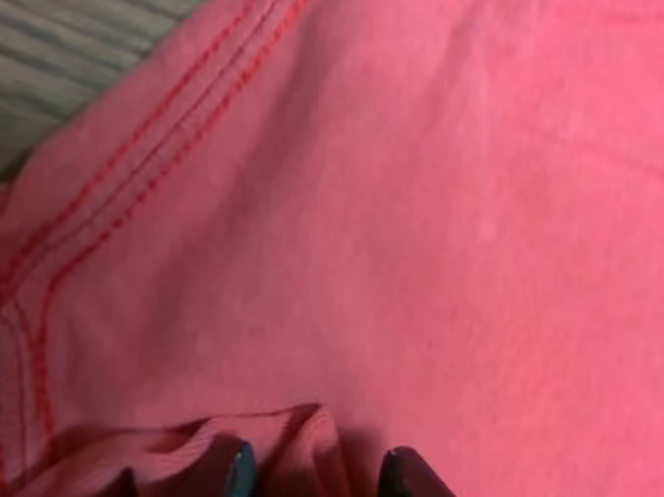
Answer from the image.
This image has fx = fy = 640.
**Along the gripper's pointing direction, how far is the fingertip plane from the coral cloth at 496,207?**
I'd say 1.9 inches.

**gripper has to go left to reach the coral cloth at 496,207? Yes or no?**
no

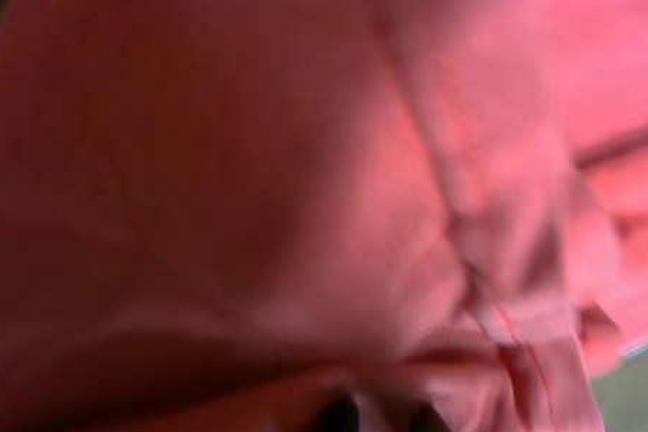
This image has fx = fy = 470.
**Along the gripper's pointing direction, how far is the fingertip plane from the cloth at 259,200?**
I'd say 0.6 inches.

**gripper has to go left to reach the cloth at 259,200? Yes or no?**
yes

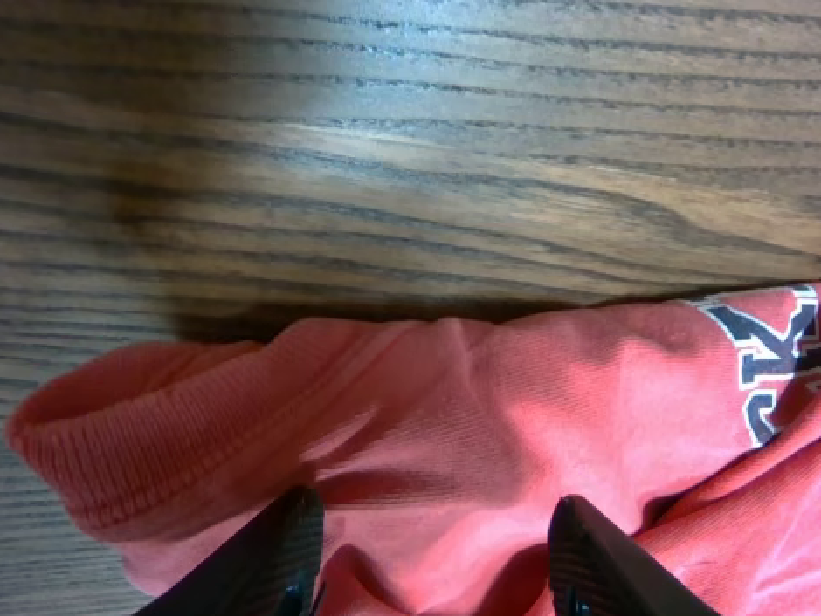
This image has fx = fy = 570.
**Along the gripper's pointing direction, how far is the fingertip plane from the coral cloth at 765,419?**
I'd say 2.0 inches.

**gripper has to go left to reach the coral cloth at 765,419? Yes or no?**
no

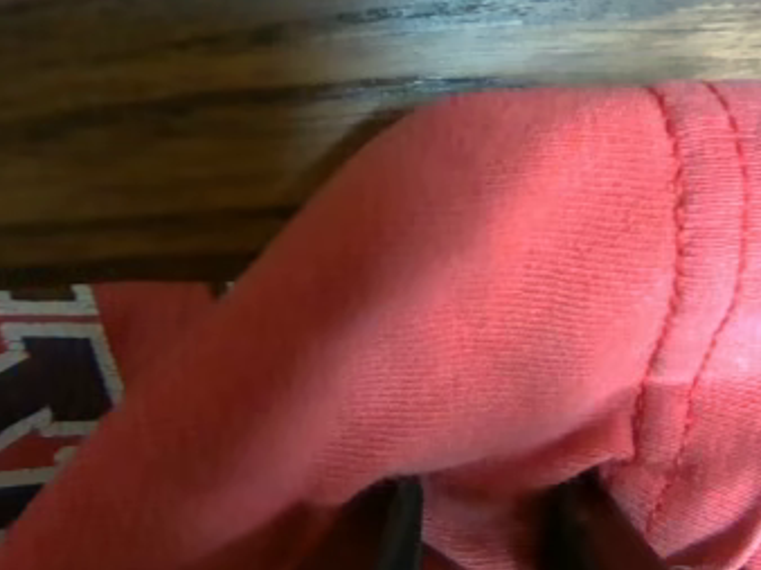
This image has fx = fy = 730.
**gripper has to go left to reach the cloth at 593,282? Yes or no?**
no

